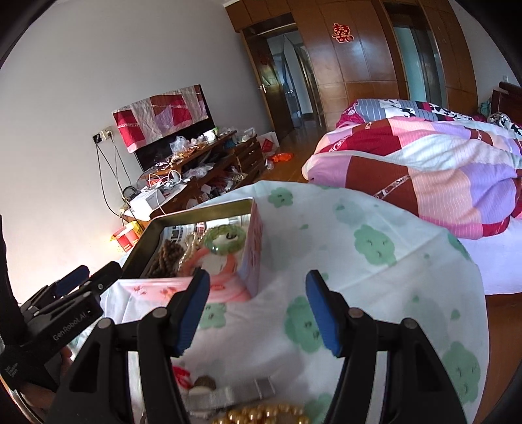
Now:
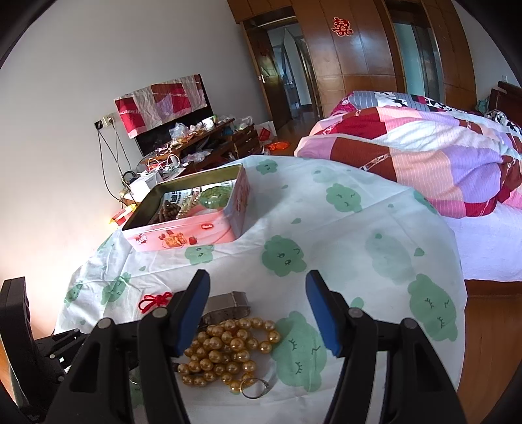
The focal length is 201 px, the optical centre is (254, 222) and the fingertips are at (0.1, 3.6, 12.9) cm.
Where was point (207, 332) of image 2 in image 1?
[229, 418]
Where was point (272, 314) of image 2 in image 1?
[301, 398]
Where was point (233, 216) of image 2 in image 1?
[248, 276]
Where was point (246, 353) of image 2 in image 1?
out of view
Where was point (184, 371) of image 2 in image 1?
out of view
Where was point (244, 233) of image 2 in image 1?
[261, 290]
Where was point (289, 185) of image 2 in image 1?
[309, 224]
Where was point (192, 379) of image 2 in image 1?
out of view
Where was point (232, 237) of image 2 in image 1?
[247, 296]
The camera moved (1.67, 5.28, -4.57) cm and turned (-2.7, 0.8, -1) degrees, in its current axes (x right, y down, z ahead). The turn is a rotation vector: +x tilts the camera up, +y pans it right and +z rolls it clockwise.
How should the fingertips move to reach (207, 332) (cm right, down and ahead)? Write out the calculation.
In image 1: (229, 418)
Lens distortion: too large to triangulate
Depth ≈ 15.0 cm
Right of the camera ≈ -4.1 cm
Down from the camera ≈ 9.4 cm
Offset = (right, down, depth) − fingertips = (-4.1, 9.4, 15.0) − (0.1, 3.6, 12.9) = (-4.2, 5.8, 2.1) cm
If I closed now, would that point be between the fingertips? no
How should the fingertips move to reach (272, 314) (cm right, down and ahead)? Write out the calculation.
In image 1: (301, 398)
Lens distortion: too large to triangulate
Depth ≈ 16.3 cm
Right of the camera ≈ 1.6 cm
Down from the camera ≈ 8.1 cm
Offset = (right, down, depth) − fingertips = (1.6, 8.1, 16.3) − (0.1, 3.6, 12.9) = (1.5, 4.5, 3.4) cm
If I closed now, would that point be between the fingertips? no
